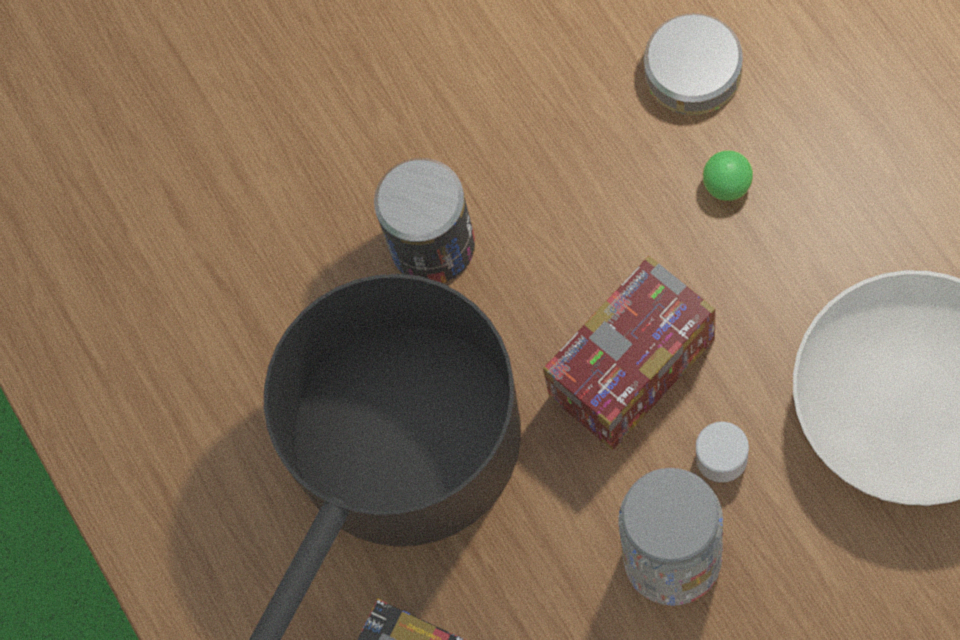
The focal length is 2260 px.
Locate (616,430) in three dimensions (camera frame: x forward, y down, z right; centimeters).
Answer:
(183.4, 9.0, 11.1)

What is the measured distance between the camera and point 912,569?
1.81m

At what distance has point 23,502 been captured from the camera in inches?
111.76

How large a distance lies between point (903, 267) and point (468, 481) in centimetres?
42.9

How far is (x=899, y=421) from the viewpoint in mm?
1852

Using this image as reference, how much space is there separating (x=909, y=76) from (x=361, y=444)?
0.57m

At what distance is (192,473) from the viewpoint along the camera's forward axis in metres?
1.90

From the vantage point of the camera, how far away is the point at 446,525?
71.78 inches

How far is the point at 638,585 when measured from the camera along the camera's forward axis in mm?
1800

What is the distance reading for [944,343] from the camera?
1.87 metres

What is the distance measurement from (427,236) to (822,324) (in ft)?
1.09

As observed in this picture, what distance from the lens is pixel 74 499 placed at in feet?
6.24

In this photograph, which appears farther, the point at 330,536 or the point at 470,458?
the point at 470,458

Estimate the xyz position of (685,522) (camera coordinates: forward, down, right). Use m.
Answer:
(1.699, 0.152, 0.155)

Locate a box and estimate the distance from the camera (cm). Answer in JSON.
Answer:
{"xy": [630, 352], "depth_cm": 181.8}

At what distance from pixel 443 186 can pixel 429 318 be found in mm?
119

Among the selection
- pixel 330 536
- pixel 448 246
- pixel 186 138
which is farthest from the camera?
pixel 186 138
